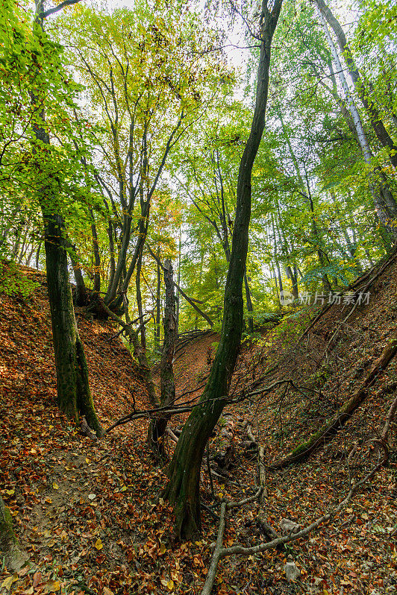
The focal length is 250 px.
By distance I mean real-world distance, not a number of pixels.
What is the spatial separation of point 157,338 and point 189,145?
1220 centimetres

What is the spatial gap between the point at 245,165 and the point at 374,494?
206 inches

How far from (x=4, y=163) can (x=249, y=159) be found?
3793 millimetres

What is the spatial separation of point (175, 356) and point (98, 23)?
54.1ft

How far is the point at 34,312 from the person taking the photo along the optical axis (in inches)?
305

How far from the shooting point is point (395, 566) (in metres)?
2.64

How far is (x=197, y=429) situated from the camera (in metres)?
3.49

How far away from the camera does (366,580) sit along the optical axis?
2.63 metres

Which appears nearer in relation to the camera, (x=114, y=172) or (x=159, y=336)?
(x=114, y=172)

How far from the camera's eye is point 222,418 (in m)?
6.95

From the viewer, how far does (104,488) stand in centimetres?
361

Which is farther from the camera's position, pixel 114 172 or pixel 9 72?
pixel 114 172

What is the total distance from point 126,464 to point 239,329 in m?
3.08

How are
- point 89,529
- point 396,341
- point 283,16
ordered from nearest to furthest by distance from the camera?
point 89,529 < point 396,341 < point 283,16

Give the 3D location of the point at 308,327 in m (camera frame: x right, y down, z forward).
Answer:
(4.18, 1.15, 9.46)

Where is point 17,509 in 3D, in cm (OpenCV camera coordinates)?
(-209, 245, 287)

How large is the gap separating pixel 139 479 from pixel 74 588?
5.65 feet

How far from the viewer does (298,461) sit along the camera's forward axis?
195 inches

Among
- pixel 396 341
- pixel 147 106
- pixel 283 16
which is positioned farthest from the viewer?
pixel 283 16

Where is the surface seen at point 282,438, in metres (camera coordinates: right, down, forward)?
(1.91, 3.21, 5.65)

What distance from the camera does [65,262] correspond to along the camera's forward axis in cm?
498

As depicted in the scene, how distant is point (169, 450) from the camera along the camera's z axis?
4971mm
